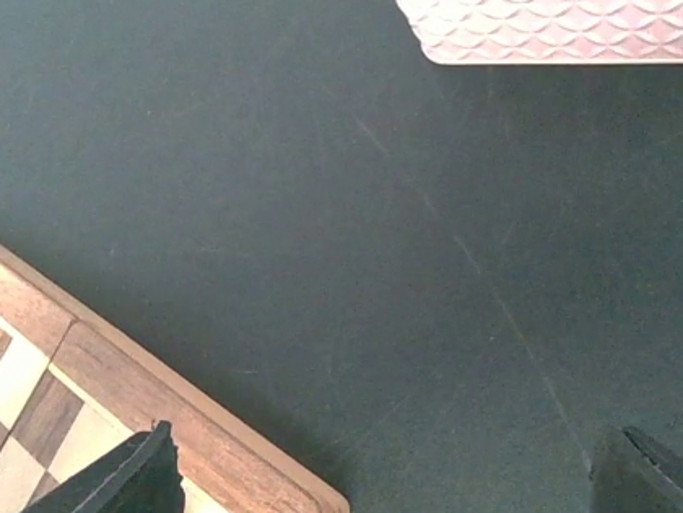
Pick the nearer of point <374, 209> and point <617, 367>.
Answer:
point <617, 367>
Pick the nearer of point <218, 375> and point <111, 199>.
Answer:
point <218, 375>
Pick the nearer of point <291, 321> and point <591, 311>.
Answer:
point <591, 311>
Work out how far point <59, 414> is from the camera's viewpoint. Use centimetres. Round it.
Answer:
27 cm
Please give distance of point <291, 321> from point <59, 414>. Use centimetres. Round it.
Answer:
10 cm
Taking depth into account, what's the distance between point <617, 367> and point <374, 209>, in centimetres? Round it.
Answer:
11 cm
